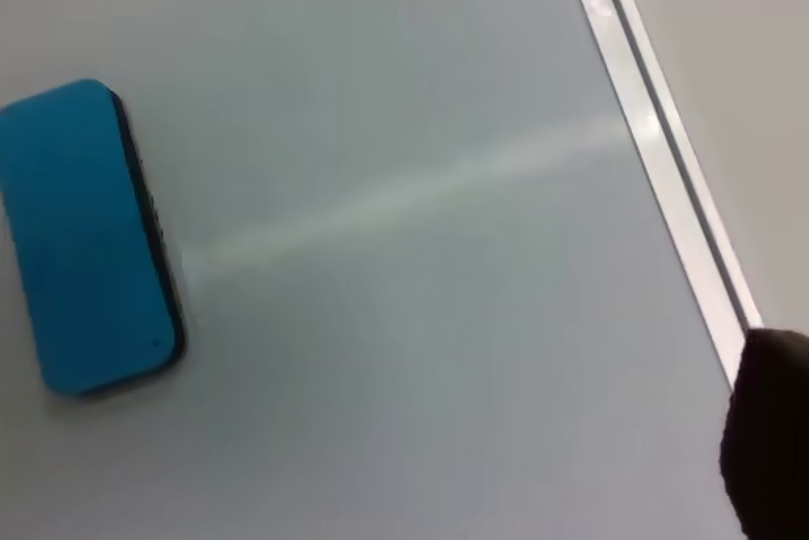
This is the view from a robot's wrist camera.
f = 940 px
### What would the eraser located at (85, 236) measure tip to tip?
4.9 inches

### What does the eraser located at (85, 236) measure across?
2.2 inches

